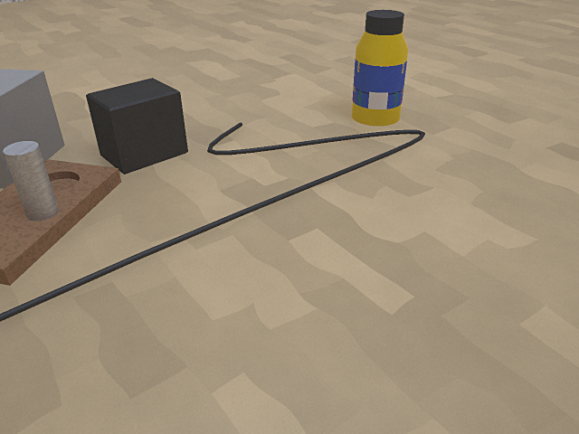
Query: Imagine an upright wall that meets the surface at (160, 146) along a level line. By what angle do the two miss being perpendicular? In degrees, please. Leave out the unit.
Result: 90
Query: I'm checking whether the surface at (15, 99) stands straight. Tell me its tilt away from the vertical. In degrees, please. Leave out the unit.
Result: 0
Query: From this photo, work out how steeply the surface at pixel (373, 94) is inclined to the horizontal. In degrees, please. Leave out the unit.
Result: 90
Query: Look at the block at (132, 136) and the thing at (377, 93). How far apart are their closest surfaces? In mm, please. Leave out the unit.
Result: 149
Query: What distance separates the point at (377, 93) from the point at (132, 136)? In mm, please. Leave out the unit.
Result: 198
